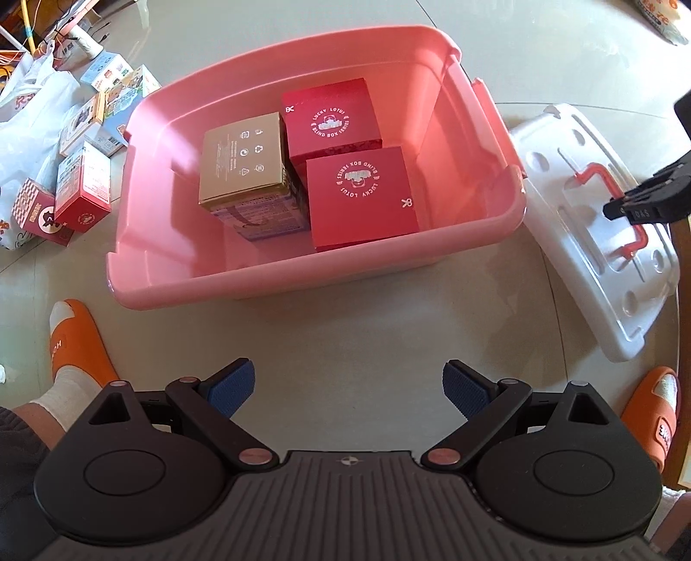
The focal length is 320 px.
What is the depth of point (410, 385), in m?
0.304
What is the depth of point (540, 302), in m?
0.302
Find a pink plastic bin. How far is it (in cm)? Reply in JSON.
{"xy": [176, 254], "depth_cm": 25.3}
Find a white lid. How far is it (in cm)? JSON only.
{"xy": [608, 300], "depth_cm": 24.4}
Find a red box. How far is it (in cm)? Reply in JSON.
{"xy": [361, 199], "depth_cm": 21.1}
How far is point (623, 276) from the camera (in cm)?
25.0
